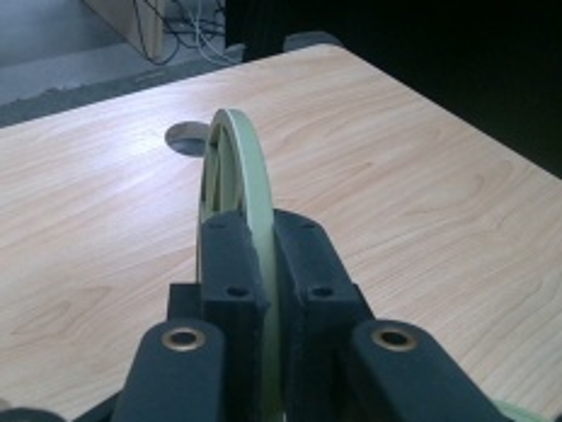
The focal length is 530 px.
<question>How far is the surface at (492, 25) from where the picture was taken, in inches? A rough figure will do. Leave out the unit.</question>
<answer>41</answer>
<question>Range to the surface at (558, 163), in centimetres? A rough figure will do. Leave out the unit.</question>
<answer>101</answer>
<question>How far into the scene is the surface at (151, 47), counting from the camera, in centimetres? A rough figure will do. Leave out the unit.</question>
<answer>165</answer>
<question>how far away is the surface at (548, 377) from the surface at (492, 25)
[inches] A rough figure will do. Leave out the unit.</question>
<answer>34</answer>
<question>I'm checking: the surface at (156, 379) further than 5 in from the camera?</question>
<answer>nope</answer>
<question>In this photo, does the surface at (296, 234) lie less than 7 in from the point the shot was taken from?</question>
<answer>yep</answer>
